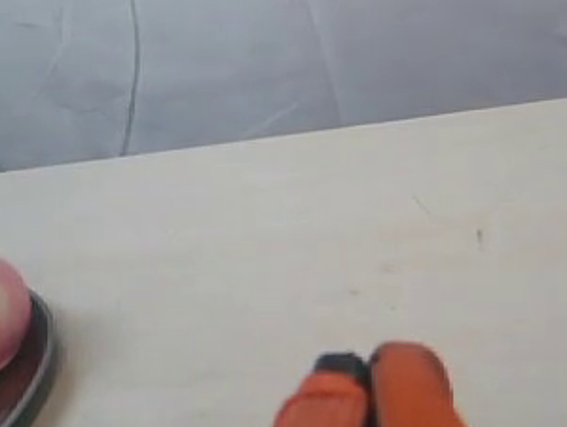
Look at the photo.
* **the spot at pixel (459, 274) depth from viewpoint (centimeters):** 51
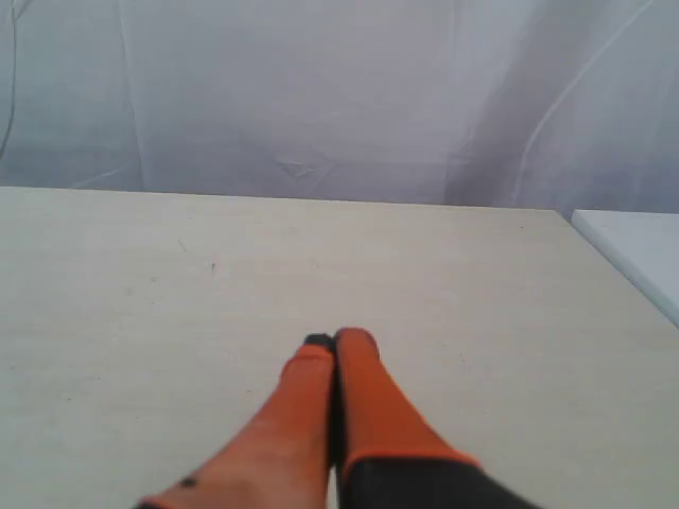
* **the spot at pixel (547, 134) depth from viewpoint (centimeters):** 79
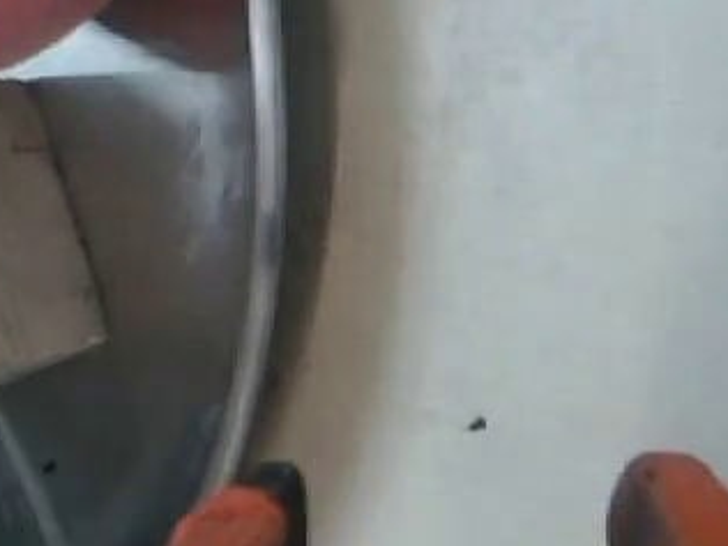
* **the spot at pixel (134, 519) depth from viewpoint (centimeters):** 21
